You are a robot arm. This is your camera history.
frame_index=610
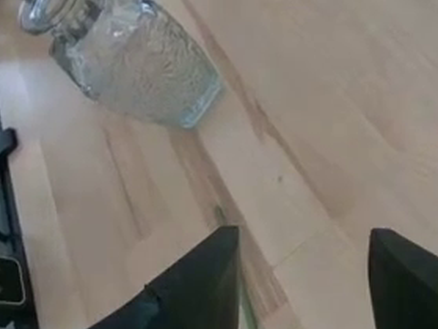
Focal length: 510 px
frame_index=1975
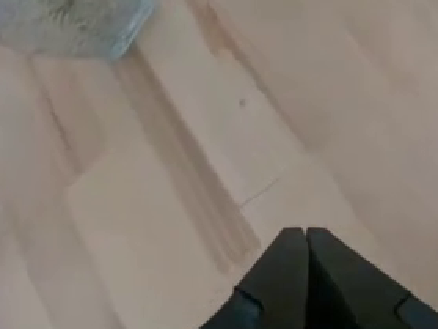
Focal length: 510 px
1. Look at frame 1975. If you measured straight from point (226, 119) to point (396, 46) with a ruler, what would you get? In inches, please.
About 3.6 inches.
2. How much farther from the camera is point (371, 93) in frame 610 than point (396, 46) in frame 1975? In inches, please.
2.5 inches.
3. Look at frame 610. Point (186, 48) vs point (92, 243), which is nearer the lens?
Point (186, 48).
